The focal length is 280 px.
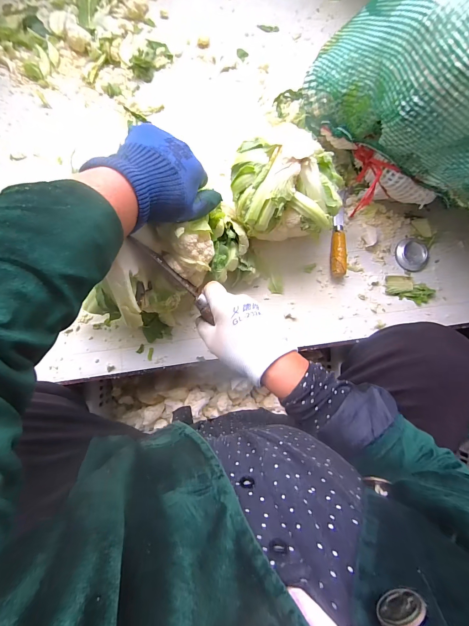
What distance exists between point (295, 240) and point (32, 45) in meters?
0.622

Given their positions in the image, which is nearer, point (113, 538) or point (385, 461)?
point (113, 538)

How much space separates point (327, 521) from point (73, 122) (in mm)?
713

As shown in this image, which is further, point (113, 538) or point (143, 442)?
point (143, 442)

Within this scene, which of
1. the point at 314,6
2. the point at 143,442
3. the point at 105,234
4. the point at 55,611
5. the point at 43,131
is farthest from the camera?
the point at 314,6

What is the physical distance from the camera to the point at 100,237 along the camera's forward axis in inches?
10.14

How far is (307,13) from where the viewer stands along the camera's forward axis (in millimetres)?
612

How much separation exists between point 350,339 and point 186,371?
33.1 centimetres

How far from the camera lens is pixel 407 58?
1.155ft

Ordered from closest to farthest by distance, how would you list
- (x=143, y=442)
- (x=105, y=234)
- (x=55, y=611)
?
1. (x=55, y=611)
2. (x=105, y=234)
3. (x=143, y=442)

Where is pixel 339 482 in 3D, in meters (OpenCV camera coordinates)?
(0.083, 0.134, 0.224)

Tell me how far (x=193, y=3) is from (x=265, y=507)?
889mm

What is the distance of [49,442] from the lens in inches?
13.62

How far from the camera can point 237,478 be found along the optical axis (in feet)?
0.796

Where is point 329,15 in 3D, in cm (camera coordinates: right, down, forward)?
(20.6, -64.5, 61.5)

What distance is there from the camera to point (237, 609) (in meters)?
0.148

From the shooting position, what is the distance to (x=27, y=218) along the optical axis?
0.218 metres

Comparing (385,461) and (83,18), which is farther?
(83,18)

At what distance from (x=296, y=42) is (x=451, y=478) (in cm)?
80.0

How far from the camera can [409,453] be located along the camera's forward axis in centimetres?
29.3

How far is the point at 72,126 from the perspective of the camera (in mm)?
537

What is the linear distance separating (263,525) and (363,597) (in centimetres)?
6.8

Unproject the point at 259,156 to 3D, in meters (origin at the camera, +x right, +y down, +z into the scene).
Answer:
(0.037, -0.228, 0.414)
